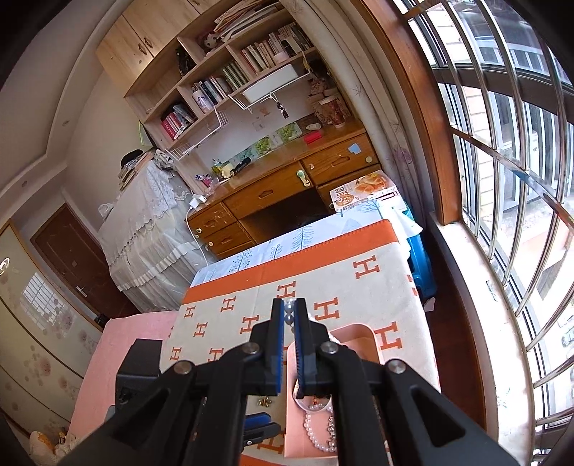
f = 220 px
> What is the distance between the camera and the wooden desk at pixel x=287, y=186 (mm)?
About 1066 mm
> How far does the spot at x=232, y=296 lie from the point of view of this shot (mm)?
About 548 mm
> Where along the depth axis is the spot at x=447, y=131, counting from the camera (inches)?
About 19.8 in
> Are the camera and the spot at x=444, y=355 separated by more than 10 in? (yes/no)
Yes
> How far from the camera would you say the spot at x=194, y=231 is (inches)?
About 52.7 in
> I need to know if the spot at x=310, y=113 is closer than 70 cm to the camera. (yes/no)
No
